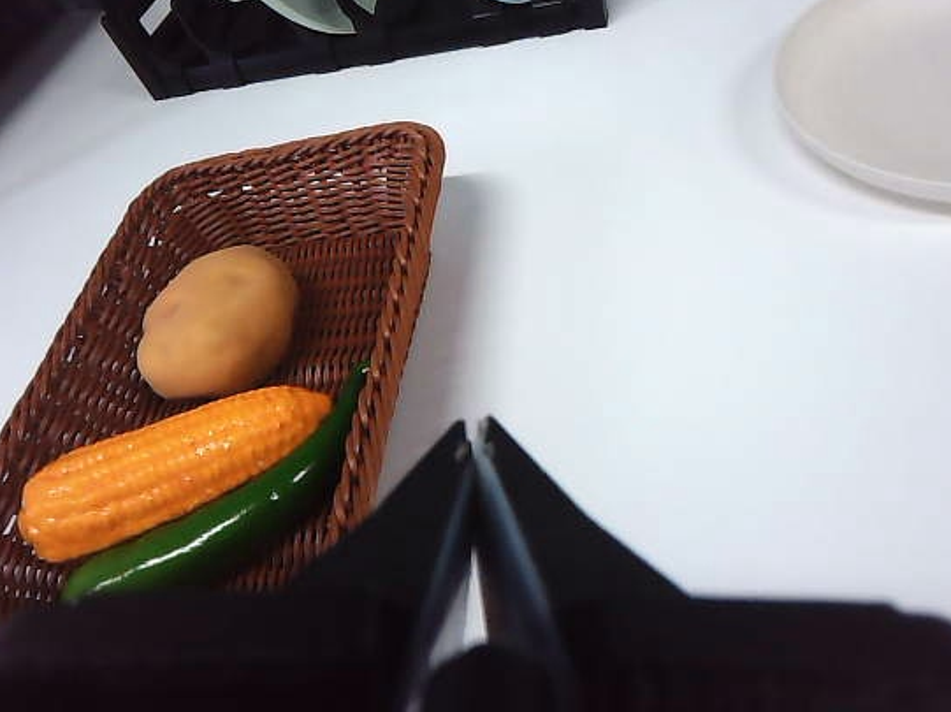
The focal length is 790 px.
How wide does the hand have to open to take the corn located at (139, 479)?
4.0 centimetres

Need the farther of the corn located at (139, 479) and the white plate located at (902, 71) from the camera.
the white plate

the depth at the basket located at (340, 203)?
46.2 centimetres

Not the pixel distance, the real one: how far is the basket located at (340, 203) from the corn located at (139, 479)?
19.3 centimetres

